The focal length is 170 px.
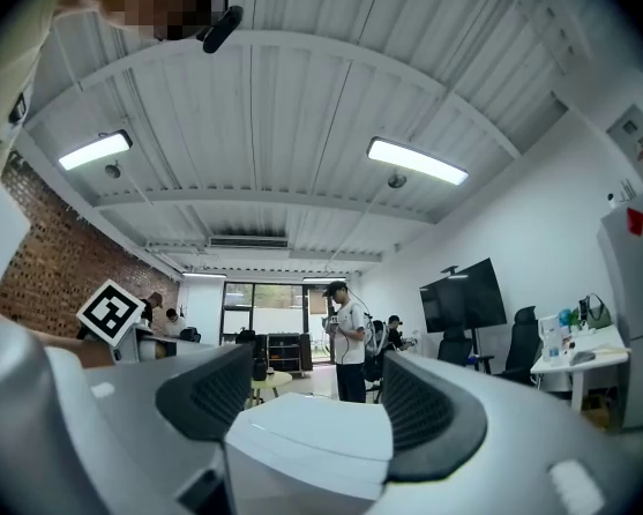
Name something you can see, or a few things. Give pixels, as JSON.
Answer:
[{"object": "microwave", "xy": [307, 456]}]

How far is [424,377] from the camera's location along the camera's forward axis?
0.190ft

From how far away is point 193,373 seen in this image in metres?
0.046

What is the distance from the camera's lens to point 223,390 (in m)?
0.058

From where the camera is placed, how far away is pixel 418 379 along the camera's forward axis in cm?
5.9
